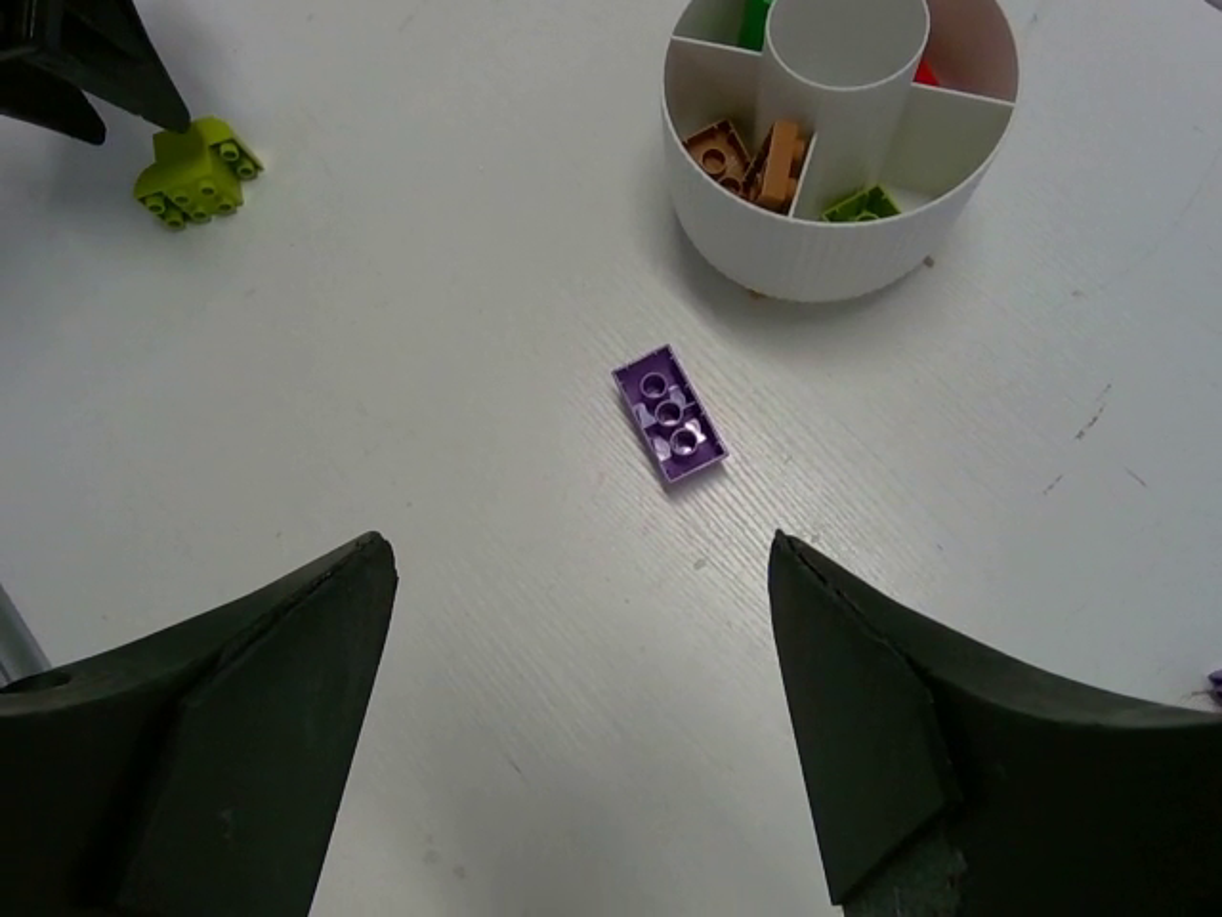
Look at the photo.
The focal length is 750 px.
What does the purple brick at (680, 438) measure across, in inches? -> 1.3
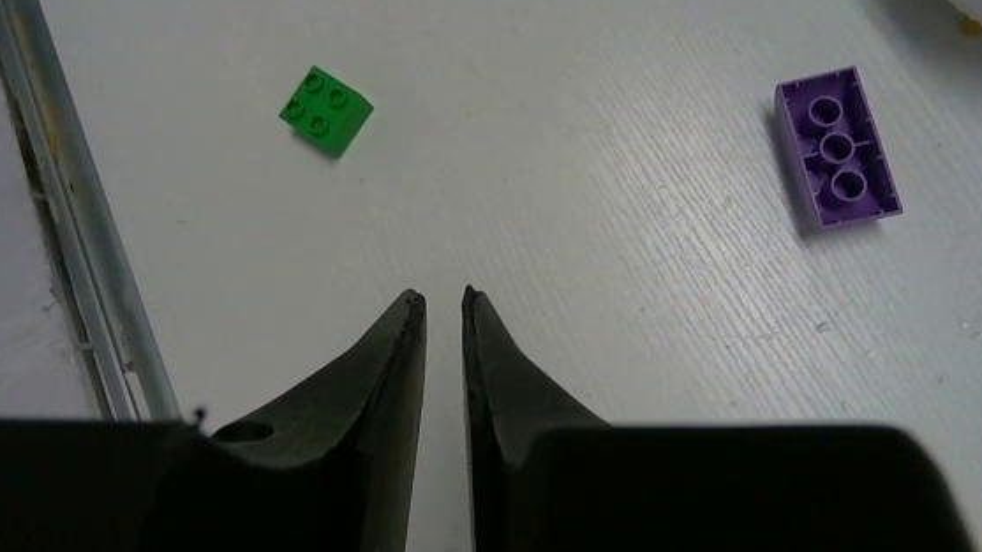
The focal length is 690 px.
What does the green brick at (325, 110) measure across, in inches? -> 1.4
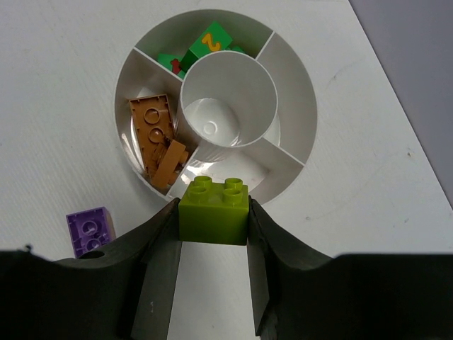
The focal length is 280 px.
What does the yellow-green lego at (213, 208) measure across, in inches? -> 1.2
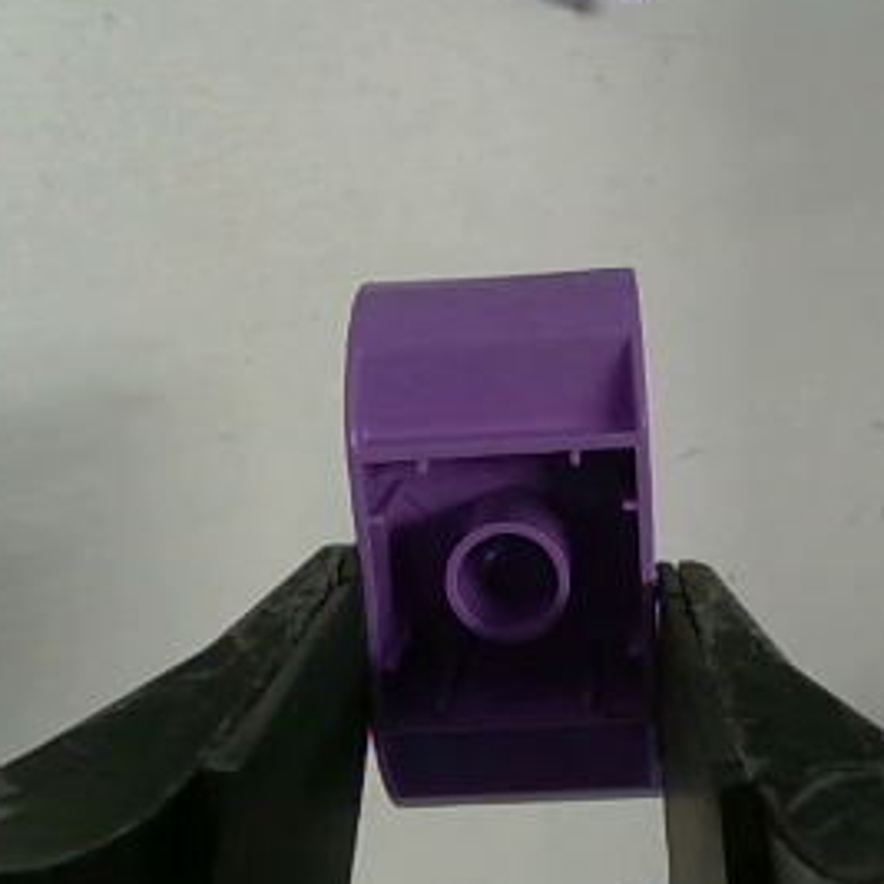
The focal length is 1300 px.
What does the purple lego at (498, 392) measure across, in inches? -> 1.2
